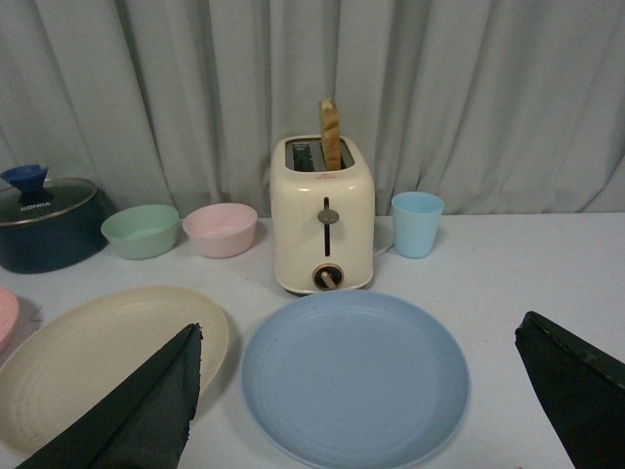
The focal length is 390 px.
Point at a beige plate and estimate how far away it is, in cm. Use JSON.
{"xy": [97, 352], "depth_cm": 43.9}
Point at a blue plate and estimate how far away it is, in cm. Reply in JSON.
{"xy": [357, 375], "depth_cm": 40.6}
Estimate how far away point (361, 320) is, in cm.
47.5
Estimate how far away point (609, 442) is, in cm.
7.2
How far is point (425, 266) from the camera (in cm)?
59.3
